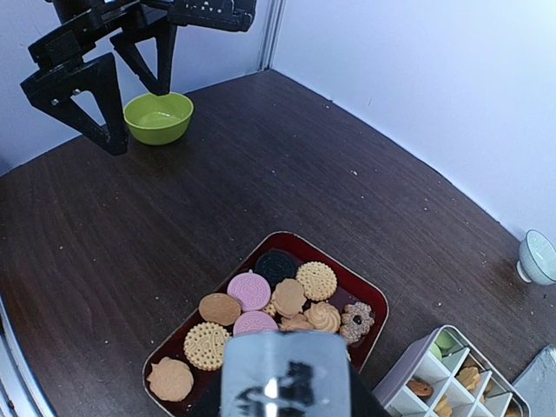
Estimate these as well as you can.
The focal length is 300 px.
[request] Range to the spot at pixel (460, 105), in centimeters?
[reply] about 47.9 centimeters
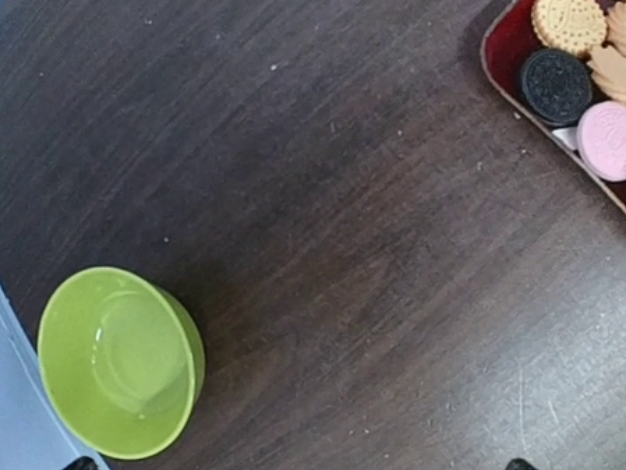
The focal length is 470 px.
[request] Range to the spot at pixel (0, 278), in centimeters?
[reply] about 32.8 centimeters
